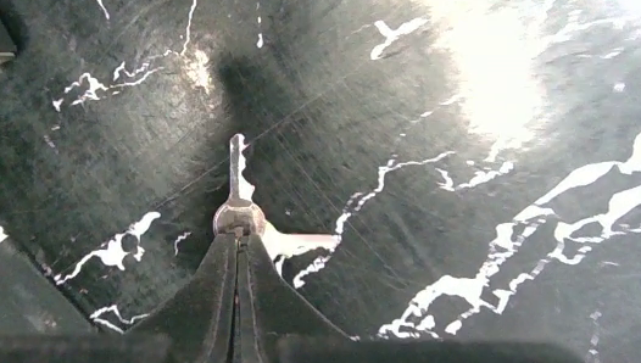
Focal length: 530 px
Operator: Pick the nearer of point (128, 284) and point (23, 27).
Robot: point (23, 27)
Operator: Estimate depth: point (564, 240). Answer in cm.
Robot: 16.9 cm
Operator: How far does the camera sit from point (412, 329) in cm?
Robot: 17.8 cm
Operator: Let me know the depth of point (333, 133). Answer in cm.
Robot: 15.4 cm
Operator: From point (333, 133), how far is point (564, 240) in cm?
Robot: 7.7 cm
Operator: what is distance of point (485, 122) to the camera
Answer in cm.
Robot: 15.6 cm
